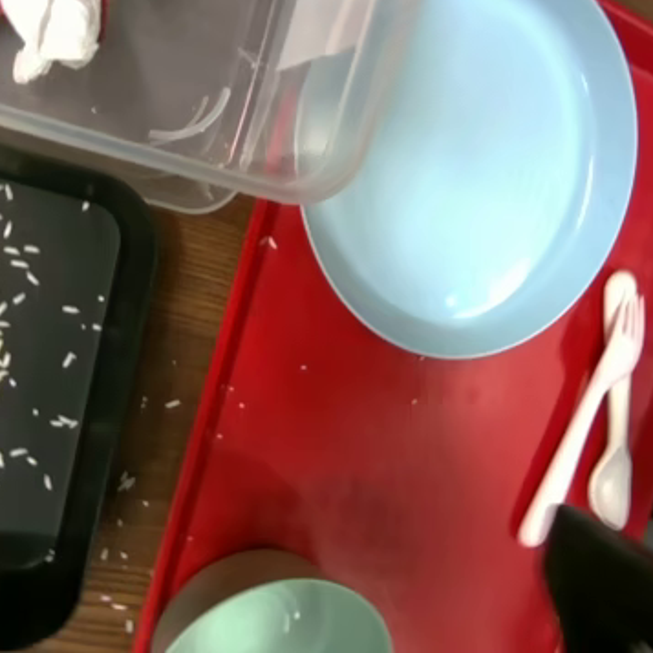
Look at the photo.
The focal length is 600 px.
Question: Which way to the plate near (463, 238) from the tool tip, left or right? Tell me briefly.
Answer: Looks like right.

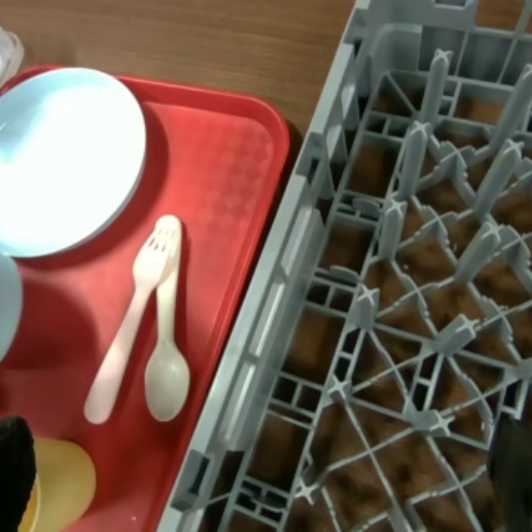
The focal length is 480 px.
Question: Which way to the plate near (50, 164) from the tool tip, left or right? Tell me briefly.
Answer: Looks like left.

